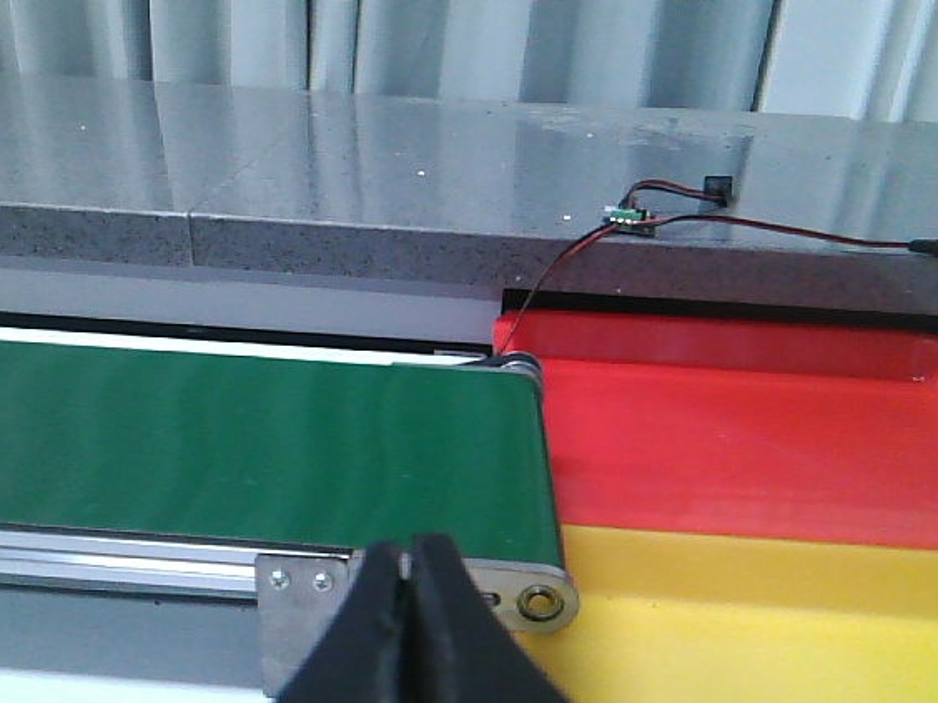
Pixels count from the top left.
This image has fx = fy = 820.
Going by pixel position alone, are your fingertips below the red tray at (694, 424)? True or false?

True

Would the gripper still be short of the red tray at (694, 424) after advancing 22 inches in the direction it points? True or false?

False

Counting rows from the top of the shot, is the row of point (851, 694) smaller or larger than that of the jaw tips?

Larger

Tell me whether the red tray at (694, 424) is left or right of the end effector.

right

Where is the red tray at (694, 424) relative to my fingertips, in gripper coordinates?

Right by 7.0 inches, down by 5.4 inches, forward by 14.8 inches

